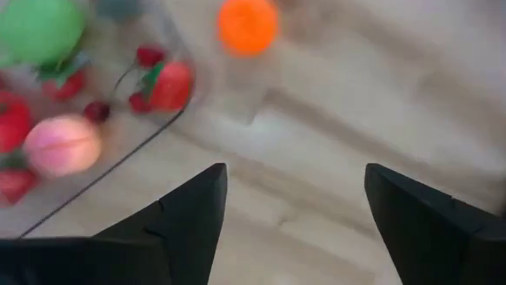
Reading the photo right to left like a line of Arabic text, do you come to the green fruit near (x=41, y=16) after or before the photo's centre?
After.
Which side of the image, right or left, is nearer to the green fruit near (x=41, y=16)?
Left.
Would you disagree or agree that, from the camera's view, the small red strawberry near (x=18, y=179) is not on the gripper's right?
Agree.
A vertical line starts at the photo's centre and slides sideways. To cross the small red strawberry near (x=18, y=179) before reaching a side edge, which way should it slide, right or left?
Left.
